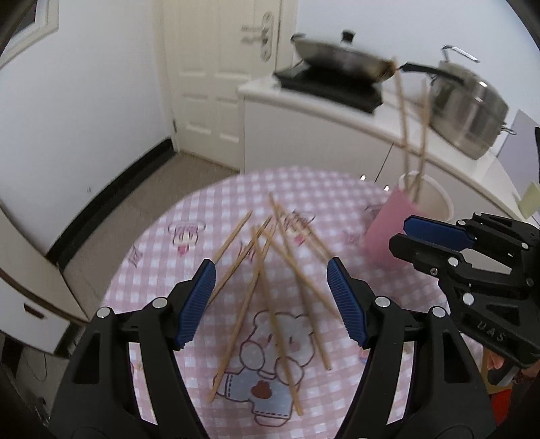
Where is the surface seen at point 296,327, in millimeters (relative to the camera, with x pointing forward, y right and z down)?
(196, 26, 126)

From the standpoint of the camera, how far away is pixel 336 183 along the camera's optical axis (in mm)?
346

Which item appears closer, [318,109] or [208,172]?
[318,109]

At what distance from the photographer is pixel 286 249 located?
25.9 cm

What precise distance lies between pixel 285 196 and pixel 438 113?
53.5 centimetres

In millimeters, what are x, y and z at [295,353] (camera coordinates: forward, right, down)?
(177, 24, 149)

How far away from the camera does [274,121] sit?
49.2cm

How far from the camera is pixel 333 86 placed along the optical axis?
1.418 ft

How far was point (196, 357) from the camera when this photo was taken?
0.539 feet

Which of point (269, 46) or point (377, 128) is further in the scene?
point (269, 46)

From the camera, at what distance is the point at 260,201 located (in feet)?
1.015

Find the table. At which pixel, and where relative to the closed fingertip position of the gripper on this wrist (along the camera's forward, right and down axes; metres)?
(161,256), offset (0.107, -0.141, 0.027)

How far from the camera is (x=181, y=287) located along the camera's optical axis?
8.6 cm

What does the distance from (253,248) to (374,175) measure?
367mm

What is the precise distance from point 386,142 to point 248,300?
0.414m

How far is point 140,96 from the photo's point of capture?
108.1cm

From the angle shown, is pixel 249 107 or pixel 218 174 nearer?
pixel 249 107

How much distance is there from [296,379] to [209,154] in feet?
4.931
